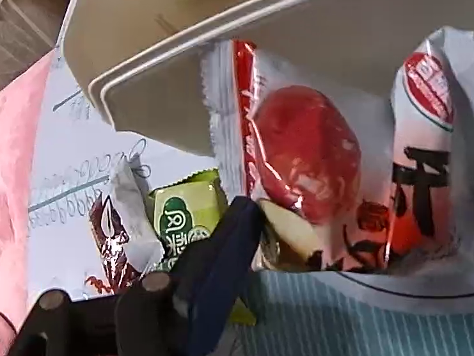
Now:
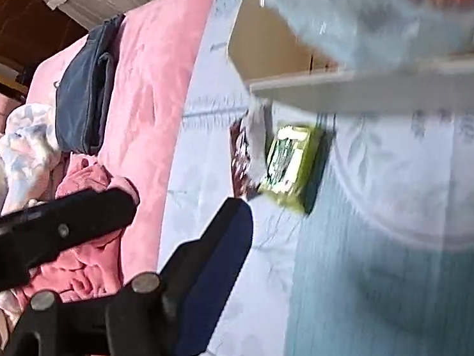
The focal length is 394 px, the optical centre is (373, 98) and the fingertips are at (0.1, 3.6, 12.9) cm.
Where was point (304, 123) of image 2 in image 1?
[198, 174]
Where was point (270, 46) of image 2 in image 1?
[127, 33]
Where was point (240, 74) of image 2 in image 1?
[83, 74]
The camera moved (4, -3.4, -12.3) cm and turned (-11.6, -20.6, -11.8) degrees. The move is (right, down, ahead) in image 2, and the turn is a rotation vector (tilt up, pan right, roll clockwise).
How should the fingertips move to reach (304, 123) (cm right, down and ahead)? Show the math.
Match in image 1: (198, 174)
Lens distortion: large, but it has little effect on this depth
Without the rotation = (198, 174) rotated by (11.6, 20.6, 11.8) degrees = (348, 70)
Shift in y = 70 − 123 = -53 px
Pixels from centre = 70 − 98 = -28 px
Depth = (focal length × move down − pixels from centre × move ahead) / shift = (394 × (-3.4) − (-28) × (-12.3)) / (-53) = (-1339.6 − 344.4) / (-53) = -1684 / (-53) = 31.8 cm
Right of the camera ≈ -5.7 cm
Down from the camera ≈ 2.1 cm
From the fingertips = (right, down, depth) − fingertips = (-5.7, 2.1, 31.8) − (0.1, 3.6, 12.9) = (-5.8, -1.5, 18.9) cm
Would the fingertips close on that exact spot? no
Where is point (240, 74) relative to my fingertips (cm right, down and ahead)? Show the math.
Match in image 1: (83, 74)
Lens distortion: large, but it has little effect on this depth
Without the rotation = (83, 74) rotated by (11.6, 20.6, 11.8) degrees = (271, -36)
Shift in y = -36 − 74 = -110 px
Pixels from centre = -36 − 98 = -134 px
Depth = (focal length × move down − pixels from centre × move ahead) / shift = (394 × (-3.4) − (-134) × (-12.3)) / (-110) = (-1339.6 − 1648.2) / (-110) = -2987.8 / (-110) = 27.2 cm
Right of the camera ≈ -9.6 cm
Down from the camera ≈ -1.7 cm
From the fingertips = (right, down, depth) − fingertips = (-9.6, -1.7, 27.2) − (0.1, 3.6, 12.9) = (-9.7, -5.3, 14.3) cm
Would the fingertips close on that exact spot? no
